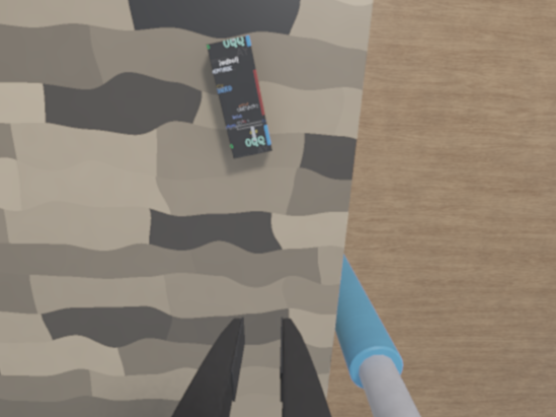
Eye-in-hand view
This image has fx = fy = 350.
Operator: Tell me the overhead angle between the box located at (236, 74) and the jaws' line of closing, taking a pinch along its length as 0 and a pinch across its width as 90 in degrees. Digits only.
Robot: 80
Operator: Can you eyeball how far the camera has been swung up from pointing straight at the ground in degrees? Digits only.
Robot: 18
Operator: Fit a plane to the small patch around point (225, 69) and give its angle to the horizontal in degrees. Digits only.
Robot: 0
